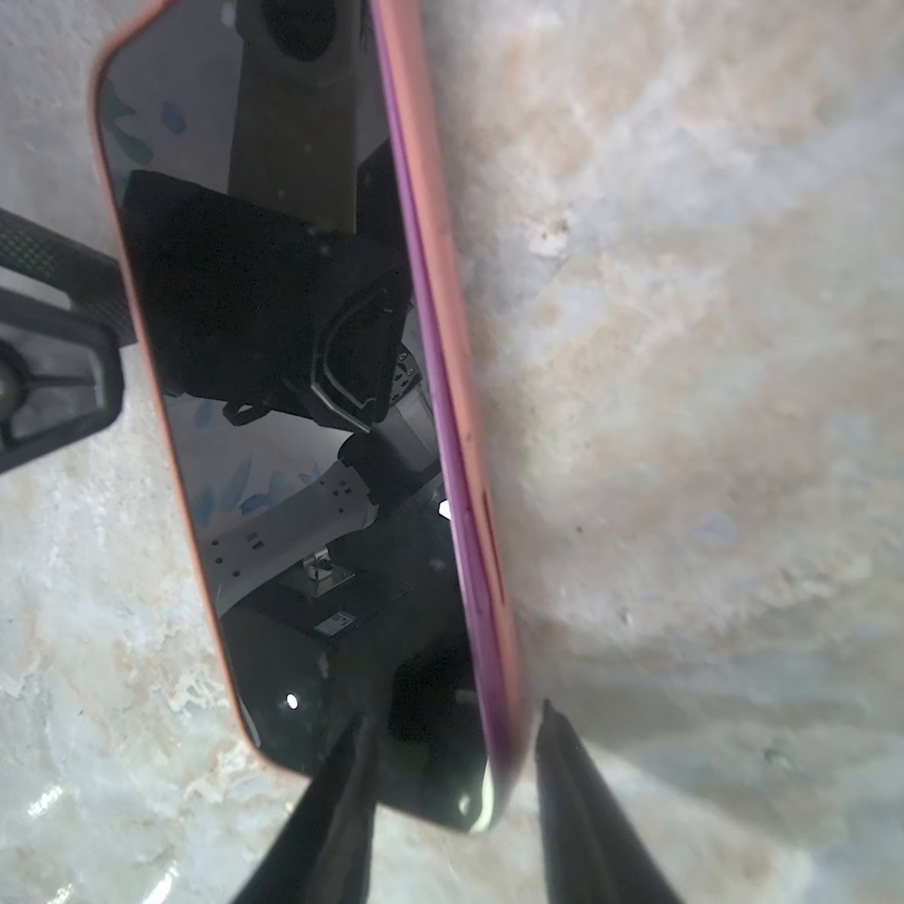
One statement says the phone at pixel <304, 392> is right of the image centre; another says it is left. Which should be accepted, the first or the second? The second.
In top-left-origin pixel coordinates, would checking whether the y of the phone at pixel <304, 392> exceeds the y of the small white sticker at pixel <337, 621> return true? No.
Taking image rows numbered from the bottom, is the row of the small white sticker at pixel <337, 621> minus the row of the phone at pixel <304, 392> negative or positive? Negative.
